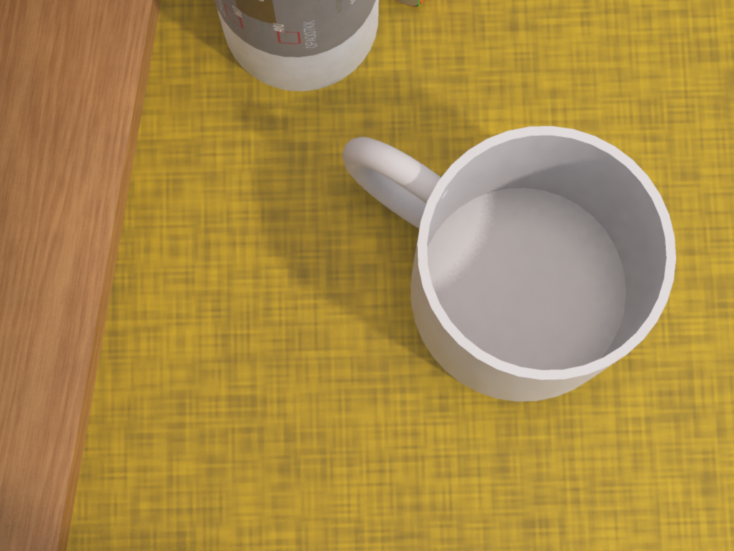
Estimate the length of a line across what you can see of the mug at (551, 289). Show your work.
True span: about 8.3 cm
Edge pixels: (485, 140), (590, 378)
Apparent span = sqrt((590 - 485)^2 + (378 - 140)^2) = 260 px
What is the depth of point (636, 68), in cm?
54.8
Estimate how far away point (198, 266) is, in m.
0.535
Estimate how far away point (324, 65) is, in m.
0.522
